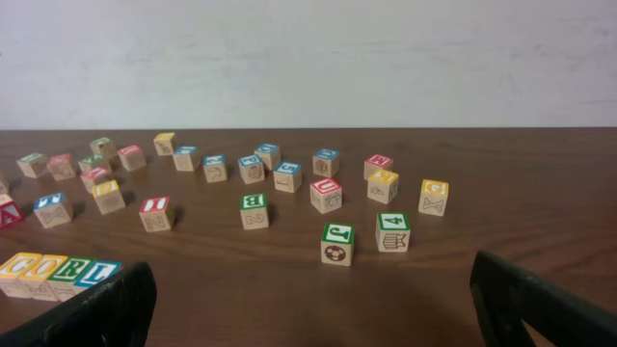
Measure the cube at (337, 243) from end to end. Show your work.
Physical size ≈ 4.2 cm
Edge pixels: (335, 264), (339, 223)
Size in the image = sqrt((339 - 335)^2 + (264 - 223)^2) = 41 px
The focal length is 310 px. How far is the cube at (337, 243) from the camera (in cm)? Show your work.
Depth = focal length * physical size / size in the image = 310 * 4.2 / 41 = 31.8 cm
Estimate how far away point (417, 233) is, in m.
0.35
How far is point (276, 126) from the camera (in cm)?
63.6
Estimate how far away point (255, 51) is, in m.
0.57
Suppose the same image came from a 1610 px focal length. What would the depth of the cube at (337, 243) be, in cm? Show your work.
Depth = focal length * physical size / size in the image = 1610 * 4.2 / 41 = 164.9 cm
